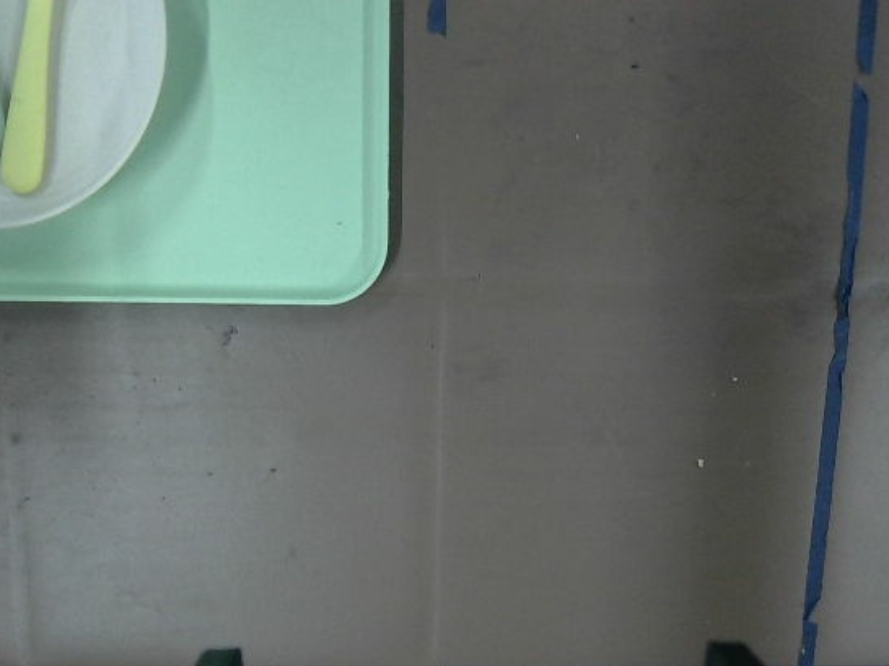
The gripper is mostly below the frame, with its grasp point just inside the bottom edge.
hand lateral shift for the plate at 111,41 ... 17.6 centimeters to the left.
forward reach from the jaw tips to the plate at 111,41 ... 27.2 centimeters.
